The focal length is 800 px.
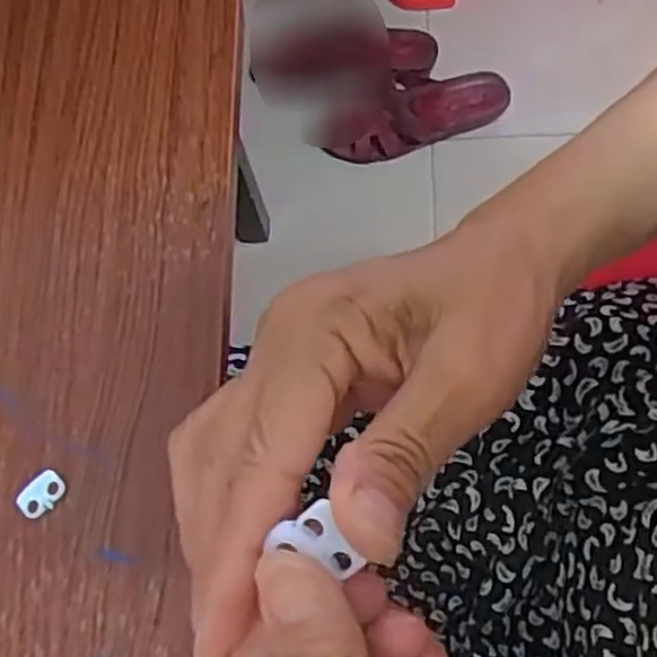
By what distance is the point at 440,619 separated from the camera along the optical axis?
431mm

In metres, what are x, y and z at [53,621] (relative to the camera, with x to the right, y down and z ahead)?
(-0.105, 0.112, 0.304)

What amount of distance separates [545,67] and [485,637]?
83.0 centimetres

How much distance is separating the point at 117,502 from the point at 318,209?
0.658m

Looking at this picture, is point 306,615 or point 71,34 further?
point 71,34

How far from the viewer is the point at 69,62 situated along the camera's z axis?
1.234 ft

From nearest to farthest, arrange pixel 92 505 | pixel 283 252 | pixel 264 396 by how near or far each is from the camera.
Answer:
pixel 264 396
pixel 92 505
pixel 283 252

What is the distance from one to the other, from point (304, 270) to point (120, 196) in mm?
581

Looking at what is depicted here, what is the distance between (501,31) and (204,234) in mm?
804

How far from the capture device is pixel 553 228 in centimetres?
24.4

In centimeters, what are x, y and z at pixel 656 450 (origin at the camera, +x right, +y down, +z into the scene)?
(14.4, 5.4, 35.0)

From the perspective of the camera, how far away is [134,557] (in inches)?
12.14

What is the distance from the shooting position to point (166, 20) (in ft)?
1.239

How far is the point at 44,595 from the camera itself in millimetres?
307

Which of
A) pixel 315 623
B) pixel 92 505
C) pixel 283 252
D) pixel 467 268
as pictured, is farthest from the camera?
pixel 283 252

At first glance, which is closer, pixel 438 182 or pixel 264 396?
pixel 264 396

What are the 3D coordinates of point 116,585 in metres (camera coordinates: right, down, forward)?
(-0.082, 0.099, 0.306)

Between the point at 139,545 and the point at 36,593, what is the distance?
0.141 feet

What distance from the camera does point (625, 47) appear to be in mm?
1010

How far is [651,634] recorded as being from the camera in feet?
1.022

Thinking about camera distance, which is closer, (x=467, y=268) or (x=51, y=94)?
(x=467, y=268)

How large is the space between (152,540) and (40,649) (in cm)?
5.7

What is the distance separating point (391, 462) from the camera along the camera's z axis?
19.7 centimetres
